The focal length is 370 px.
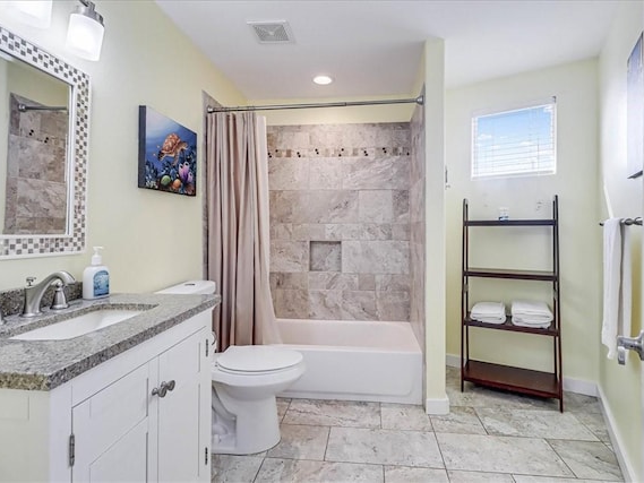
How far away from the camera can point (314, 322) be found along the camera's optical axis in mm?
3275

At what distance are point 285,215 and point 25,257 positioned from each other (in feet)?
7.24

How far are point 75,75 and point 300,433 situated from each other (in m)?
2.06

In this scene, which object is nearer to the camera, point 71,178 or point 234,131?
point 71,178

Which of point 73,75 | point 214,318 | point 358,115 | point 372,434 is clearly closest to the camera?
point 73,75

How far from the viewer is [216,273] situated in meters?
2.59

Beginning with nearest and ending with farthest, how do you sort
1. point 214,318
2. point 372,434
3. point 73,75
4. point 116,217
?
point 73,75, point 116,217, point 372,434, point 214,318

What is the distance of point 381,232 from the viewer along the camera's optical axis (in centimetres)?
325

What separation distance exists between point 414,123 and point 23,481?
2.94m

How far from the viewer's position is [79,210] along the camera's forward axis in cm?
153

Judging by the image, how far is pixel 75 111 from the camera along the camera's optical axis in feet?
4.90

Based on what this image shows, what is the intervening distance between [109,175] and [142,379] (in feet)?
3.46

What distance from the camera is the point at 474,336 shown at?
295cm

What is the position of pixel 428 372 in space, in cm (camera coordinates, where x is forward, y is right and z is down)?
(239, 70, 86)

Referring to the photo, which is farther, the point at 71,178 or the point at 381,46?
the point at 381,46

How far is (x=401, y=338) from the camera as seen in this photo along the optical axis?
3006 mm

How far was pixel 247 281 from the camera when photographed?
2.57 meters

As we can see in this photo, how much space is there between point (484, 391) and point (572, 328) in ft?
2.56

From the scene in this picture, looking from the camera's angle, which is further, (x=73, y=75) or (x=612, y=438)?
(x=612, y=438)

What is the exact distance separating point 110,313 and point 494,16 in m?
2.40

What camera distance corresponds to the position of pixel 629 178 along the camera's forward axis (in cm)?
171

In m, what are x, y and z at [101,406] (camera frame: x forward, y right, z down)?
(0.86, -0.50, 0.37)

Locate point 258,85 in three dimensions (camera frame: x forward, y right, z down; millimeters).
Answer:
(3090, -520, -1293)
